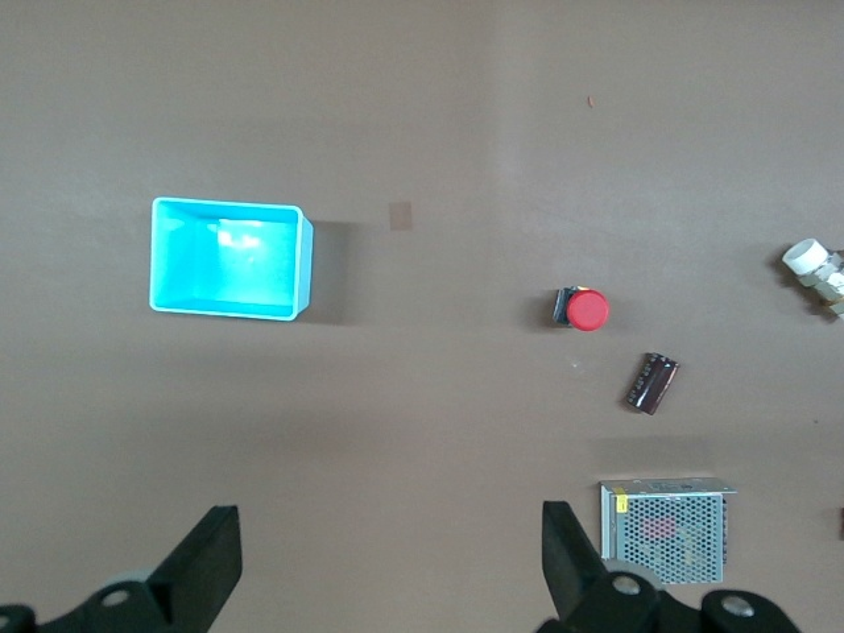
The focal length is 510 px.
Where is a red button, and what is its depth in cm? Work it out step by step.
Pixel: (587, 310)
Edge pixels: (566, 309), (608, 309)
Apparent size = 608 - 566 = 42 px
Physical size: about 3.9 cm
Distance from the camera = focal length * physical size / apparent size = 510 * 3.9 / 42 = 47.4 cm
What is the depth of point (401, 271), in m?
0.550
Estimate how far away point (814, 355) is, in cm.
54.5
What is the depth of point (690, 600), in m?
0.571
